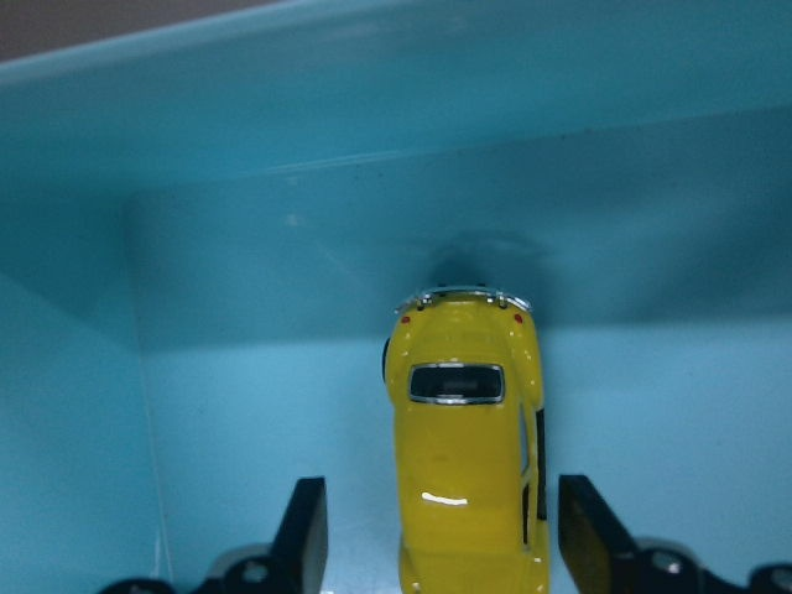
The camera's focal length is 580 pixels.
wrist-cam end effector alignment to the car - 1 centimeter to the right; 4 centimeters up
